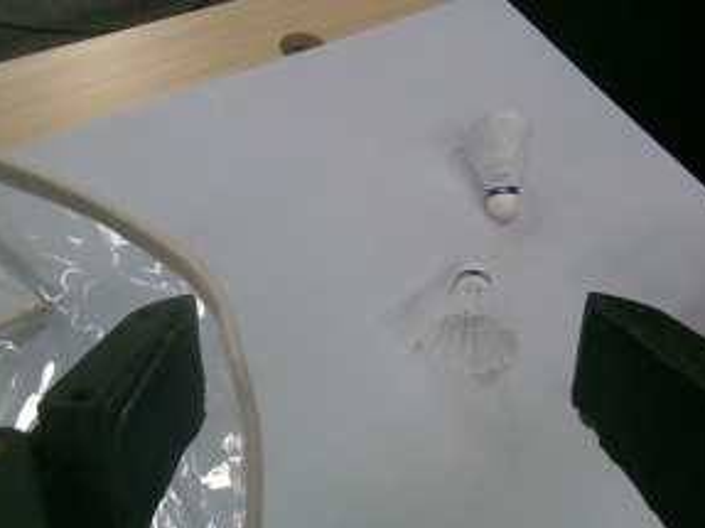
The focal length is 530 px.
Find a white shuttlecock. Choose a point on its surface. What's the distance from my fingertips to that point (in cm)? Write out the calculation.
Where the fingertips would meet: at (382, 329), depth ≈ 11.4 cm
White shuttlecock: at (467, 342), depth ≈ 38.7 cm
Ahead = object depth − fingertip depth = 38.7 − 11.4 = 27.3 cm
Right of the fingertips ≈ 8.5 cm
Down from the fingertips ≈ 2.7 cm
Total distance = √(ahead² + right² + down²) = √(27.3² + 8.5² + 2.7²) = 28.7 cm
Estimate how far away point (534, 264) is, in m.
0.436
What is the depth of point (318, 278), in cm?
38.3
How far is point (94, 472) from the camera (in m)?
0.064
